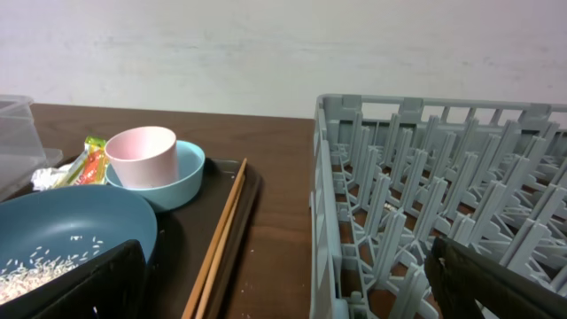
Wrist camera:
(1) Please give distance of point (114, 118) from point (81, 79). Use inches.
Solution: The distance is about 5.2 inches.
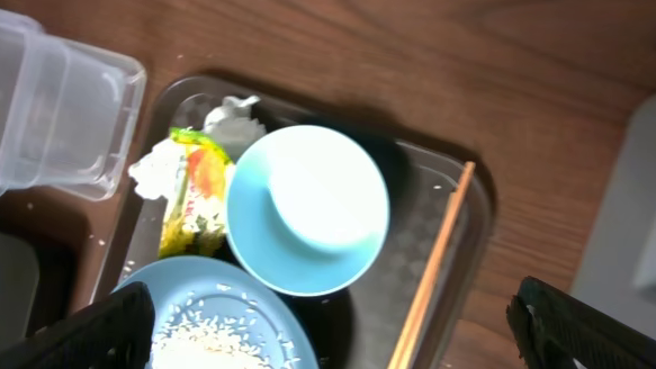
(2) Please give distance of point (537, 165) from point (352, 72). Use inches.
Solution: The distance is about 6.3 inches.
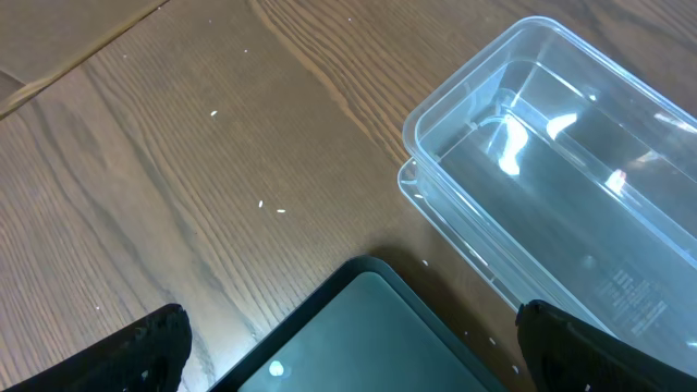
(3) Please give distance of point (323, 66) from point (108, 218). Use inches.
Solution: The distance is about 10.5 inches.
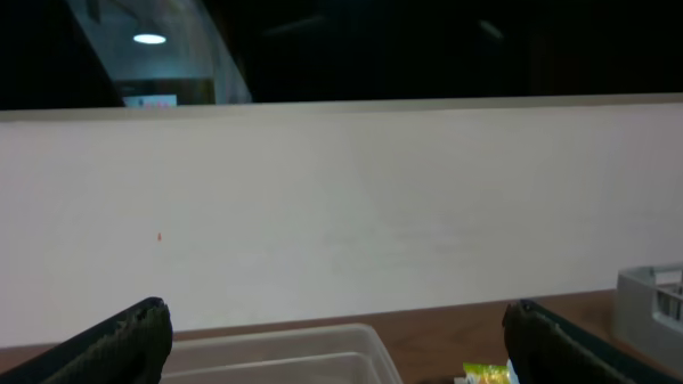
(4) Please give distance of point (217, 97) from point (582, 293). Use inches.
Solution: The distance is about 30.8 inches.
